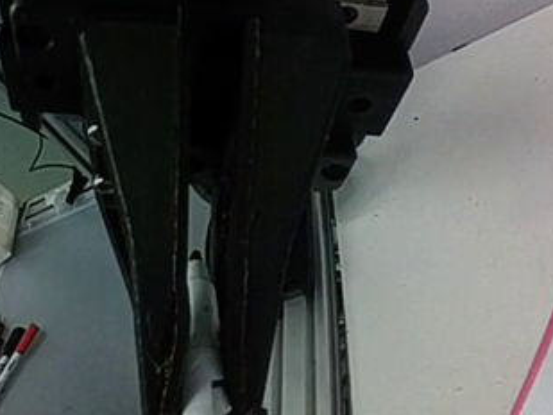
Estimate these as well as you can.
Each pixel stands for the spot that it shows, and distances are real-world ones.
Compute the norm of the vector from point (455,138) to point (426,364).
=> 0.227 metres
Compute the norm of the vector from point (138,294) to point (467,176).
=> 0.471 metres
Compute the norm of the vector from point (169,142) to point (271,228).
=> 0.024 metres
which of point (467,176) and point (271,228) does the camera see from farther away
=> point (467,176)
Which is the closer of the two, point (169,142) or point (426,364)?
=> point (169,142)
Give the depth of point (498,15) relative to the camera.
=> 0.639 metres
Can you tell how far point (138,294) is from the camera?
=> 0.105 metres
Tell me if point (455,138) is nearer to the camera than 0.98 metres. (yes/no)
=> yes
